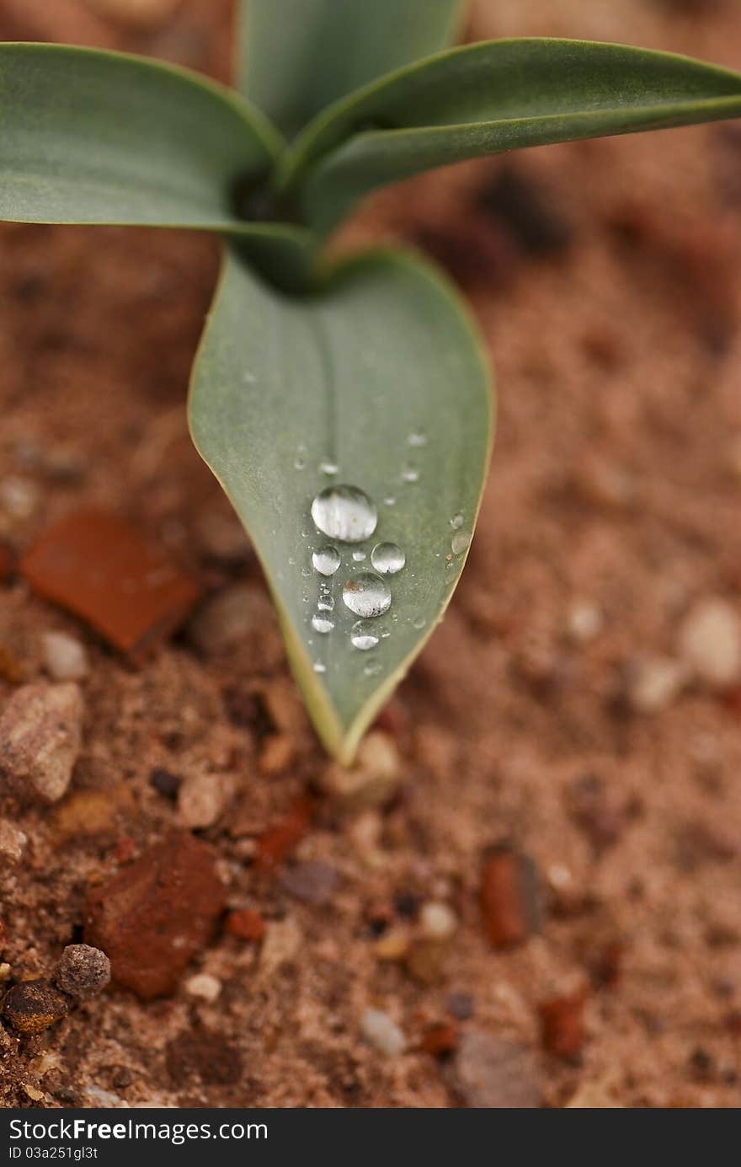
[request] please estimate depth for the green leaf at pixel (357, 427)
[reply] ~18.5 cm
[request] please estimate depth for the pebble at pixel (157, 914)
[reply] ~17.6 cm
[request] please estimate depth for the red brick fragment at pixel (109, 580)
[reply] ~19.9 cm
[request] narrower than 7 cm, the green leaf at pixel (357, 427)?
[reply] yes
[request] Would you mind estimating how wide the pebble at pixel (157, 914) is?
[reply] ~1.6 cm
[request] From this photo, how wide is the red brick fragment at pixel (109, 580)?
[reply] ~1.5 cm
